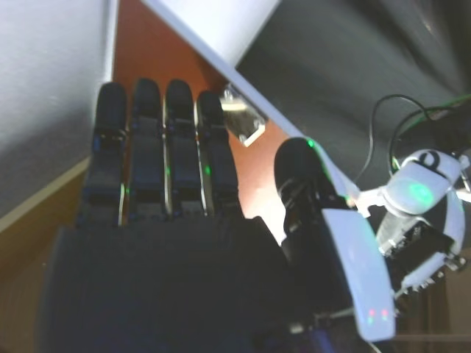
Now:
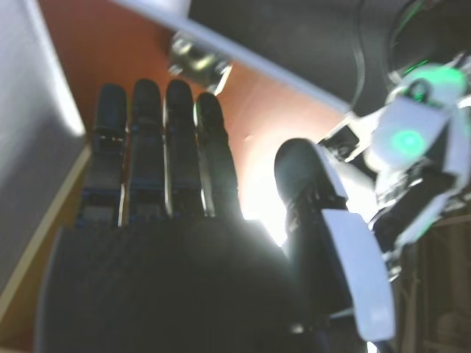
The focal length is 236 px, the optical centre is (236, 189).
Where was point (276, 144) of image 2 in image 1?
hidden
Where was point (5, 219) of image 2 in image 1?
out of view
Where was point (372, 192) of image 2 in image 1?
hidden
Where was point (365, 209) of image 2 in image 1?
hidden
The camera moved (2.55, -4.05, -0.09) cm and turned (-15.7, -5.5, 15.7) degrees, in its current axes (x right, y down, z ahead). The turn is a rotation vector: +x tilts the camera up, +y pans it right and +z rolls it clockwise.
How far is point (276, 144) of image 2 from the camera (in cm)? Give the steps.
Match in image 1: hidden, so can't triangulate
Estimated depth ≈ 22.3 cm
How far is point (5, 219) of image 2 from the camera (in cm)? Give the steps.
Match in image 1: out of view, so can't triangulate
Estimated depth ≈ 22.1 cm
